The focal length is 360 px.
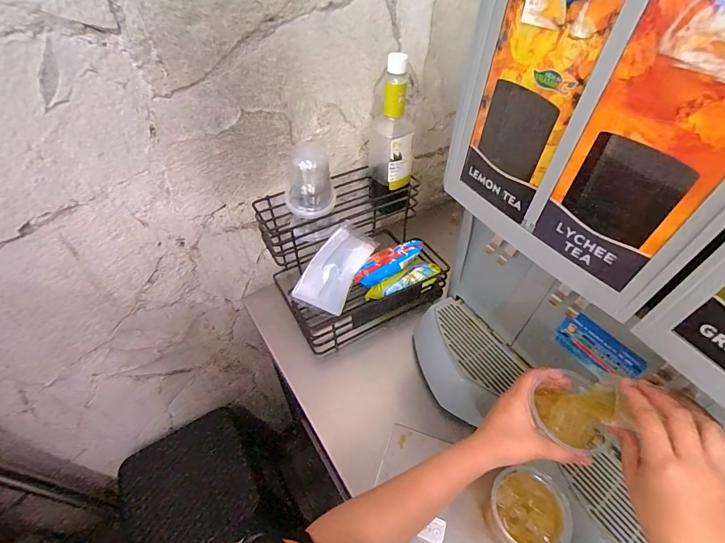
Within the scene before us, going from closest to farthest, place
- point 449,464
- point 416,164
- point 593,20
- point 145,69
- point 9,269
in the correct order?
1. point 593,20
2. point 449,464
3. point 145,69
4. point 9,269
5. point 416,164

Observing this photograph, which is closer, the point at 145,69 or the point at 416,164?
the point at 145,69

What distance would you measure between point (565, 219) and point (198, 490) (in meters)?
1.052

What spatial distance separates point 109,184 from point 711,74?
0.640 meters

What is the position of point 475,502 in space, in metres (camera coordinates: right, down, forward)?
(0.162, 0.331, 0.518)

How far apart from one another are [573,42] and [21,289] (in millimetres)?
733

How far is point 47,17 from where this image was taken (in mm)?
385

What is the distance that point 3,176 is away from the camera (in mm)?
446

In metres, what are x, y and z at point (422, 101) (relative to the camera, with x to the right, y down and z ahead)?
(0.119, -0.335, 0.715)

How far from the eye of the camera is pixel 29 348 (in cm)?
59.7

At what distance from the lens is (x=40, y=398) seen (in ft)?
2.194

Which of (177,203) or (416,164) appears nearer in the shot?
(177,203)

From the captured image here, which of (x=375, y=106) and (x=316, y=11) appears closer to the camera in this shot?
(x=316, y=11)

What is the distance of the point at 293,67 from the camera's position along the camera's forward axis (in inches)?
21.87

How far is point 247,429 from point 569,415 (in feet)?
2.837

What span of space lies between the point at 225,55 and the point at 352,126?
0.827 feet

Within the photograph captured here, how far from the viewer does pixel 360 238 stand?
0.671 meters

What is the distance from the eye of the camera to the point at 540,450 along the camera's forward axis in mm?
371

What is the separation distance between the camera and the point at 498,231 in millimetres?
391

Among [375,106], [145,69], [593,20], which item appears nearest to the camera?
[593,20]

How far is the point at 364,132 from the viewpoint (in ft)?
2.296

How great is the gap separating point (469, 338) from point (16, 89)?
69.0 centimetres

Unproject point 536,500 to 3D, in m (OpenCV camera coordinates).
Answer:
(0.209, 0.275, 0.436)
